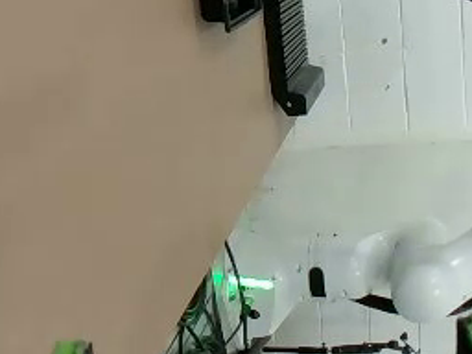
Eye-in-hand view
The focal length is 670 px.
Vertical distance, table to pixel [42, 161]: 0.0 inches
